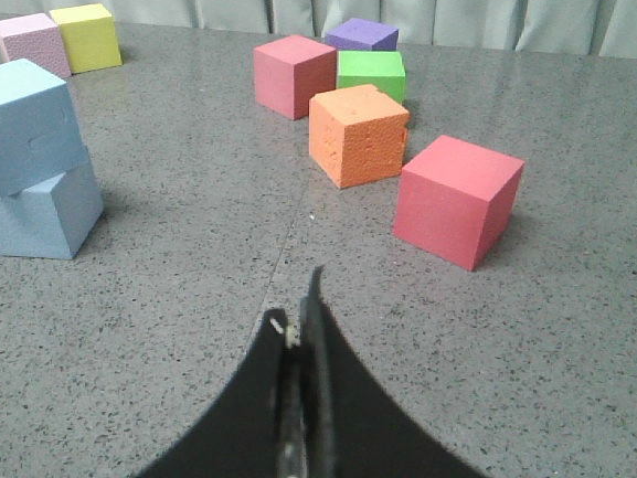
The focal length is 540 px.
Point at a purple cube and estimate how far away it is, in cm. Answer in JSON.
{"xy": [363, 35], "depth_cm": 58.1}
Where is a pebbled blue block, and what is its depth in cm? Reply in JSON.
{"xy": [8, 113], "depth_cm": 32.8}
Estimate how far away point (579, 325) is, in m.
0.334
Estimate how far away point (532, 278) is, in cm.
36.7
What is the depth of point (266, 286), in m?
0.363
